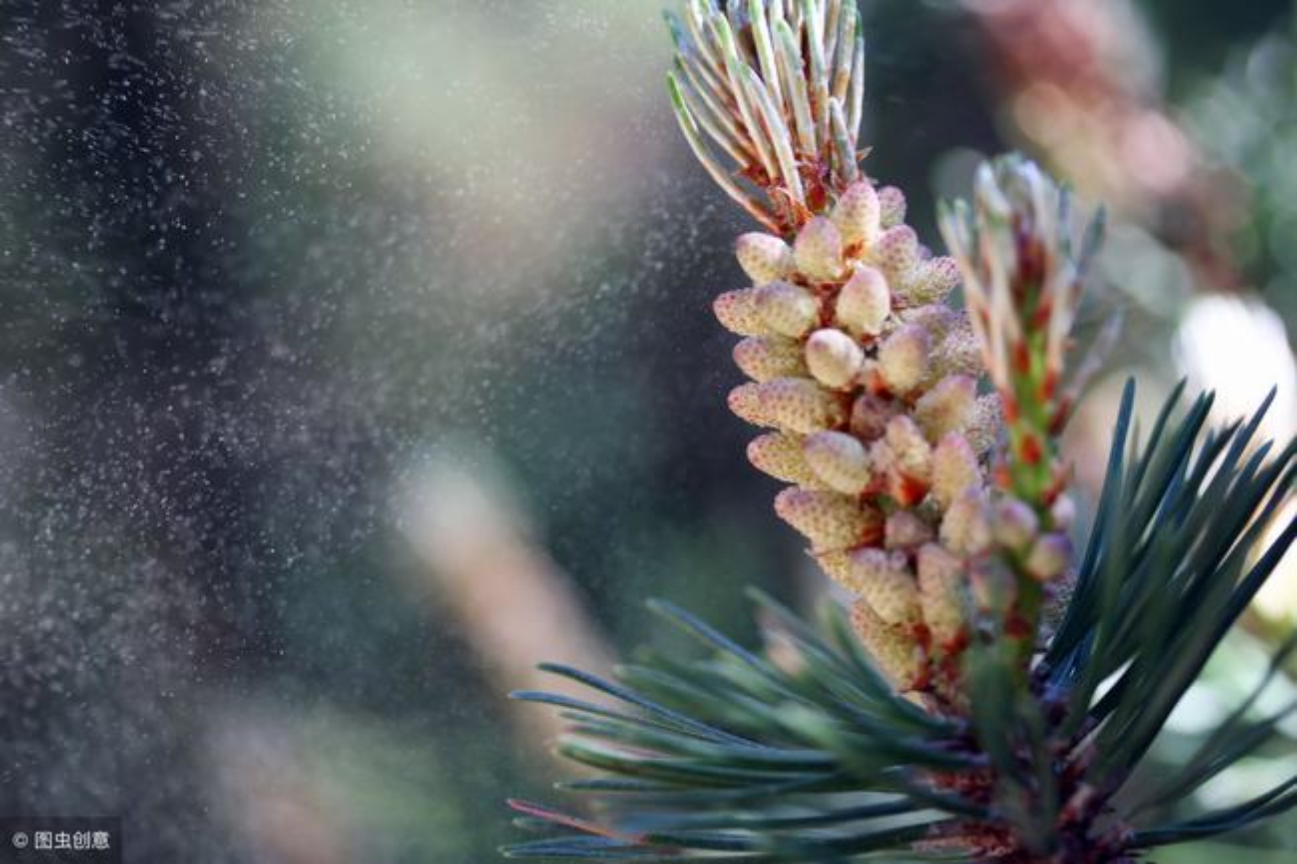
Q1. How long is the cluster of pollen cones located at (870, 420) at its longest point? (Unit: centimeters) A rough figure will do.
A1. 4 centimeters

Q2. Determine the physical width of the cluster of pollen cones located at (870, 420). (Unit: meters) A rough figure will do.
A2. 0.02 meters

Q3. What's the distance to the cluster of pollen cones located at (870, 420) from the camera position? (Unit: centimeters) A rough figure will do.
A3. 15 centimeters

